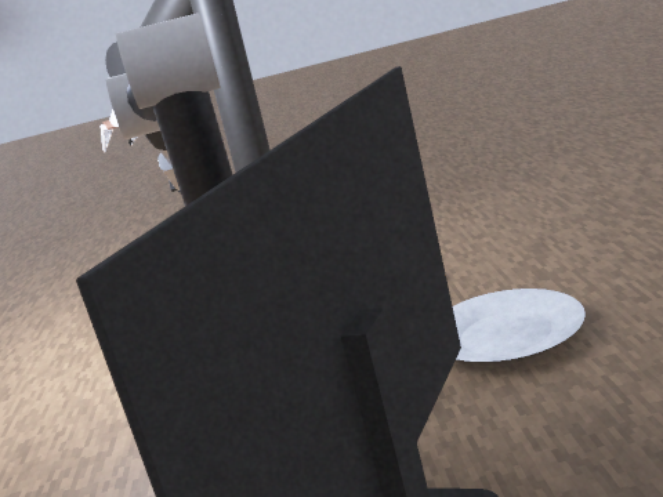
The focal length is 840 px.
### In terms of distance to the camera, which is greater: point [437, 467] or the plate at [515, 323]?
plate at [515, 323]

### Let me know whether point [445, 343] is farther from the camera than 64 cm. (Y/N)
Y

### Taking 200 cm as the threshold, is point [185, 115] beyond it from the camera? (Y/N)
N

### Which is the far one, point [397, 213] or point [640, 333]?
point [640, 333]

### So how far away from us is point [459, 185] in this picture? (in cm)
214.9

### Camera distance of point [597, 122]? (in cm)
241.9

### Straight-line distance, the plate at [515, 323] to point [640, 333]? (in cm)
19.6

